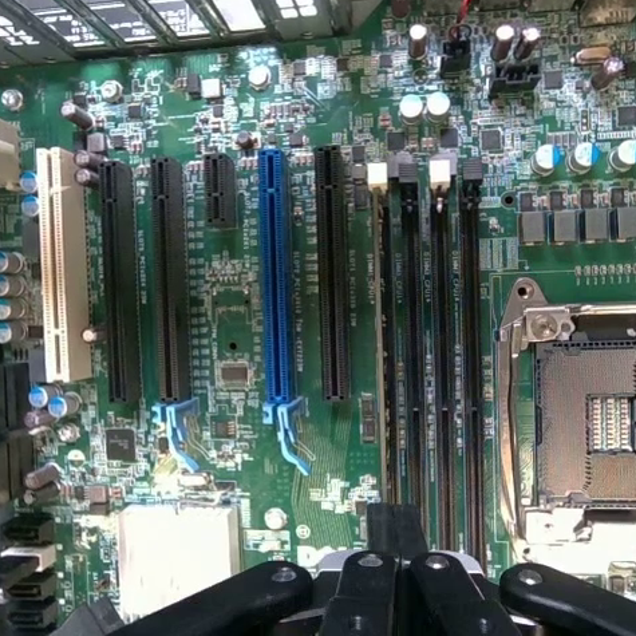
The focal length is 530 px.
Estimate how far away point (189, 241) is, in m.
0.20
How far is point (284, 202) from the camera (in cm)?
19.1
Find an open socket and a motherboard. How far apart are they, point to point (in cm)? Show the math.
Open socket: at (619, 415), depth ≈ 18.3 cm
Motherboard: at (232, 303), depth ≈ 20.0 cm
Difference across the image ≈ 14.4 cm
Depth difference = 20.0 − 18.3 = 1.7 cm
Total distance = √(difference across the image² + depth difference²) = √(14.4² + 1.7²) = 14.5 cm
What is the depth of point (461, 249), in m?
0.19
